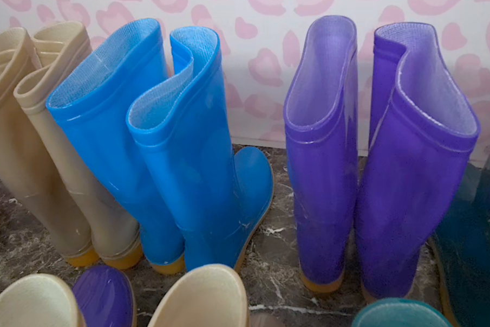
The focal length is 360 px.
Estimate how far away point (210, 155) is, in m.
0.367
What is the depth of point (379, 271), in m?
0.398
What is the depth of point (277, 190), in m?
0.591
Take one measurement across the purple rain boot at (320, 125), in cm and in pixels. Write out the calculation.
True span ≈ 29.1 cm
Edges: (320, 18), (320, 293)
Apparent span = 293 - 18 = 275 px
